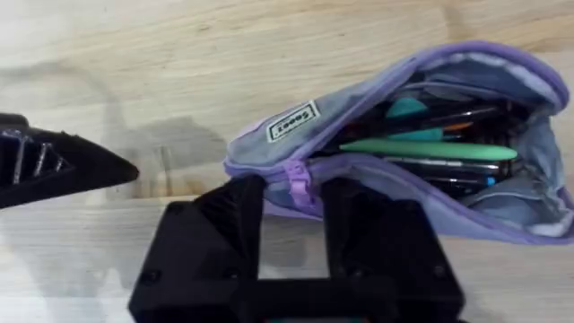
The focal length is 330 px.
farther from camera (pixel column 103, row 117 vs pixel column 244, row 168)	Pixel column 103, row 117.
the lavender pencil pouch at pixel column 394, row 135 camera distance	8.9 in.
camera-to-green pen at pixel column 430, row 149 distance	8.7 in.
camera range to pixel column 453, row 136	9.0 in.
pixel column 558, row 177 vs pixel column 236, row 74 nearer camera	Pixel column 558, row 177.
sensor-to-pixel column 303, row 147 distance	7.9 in.
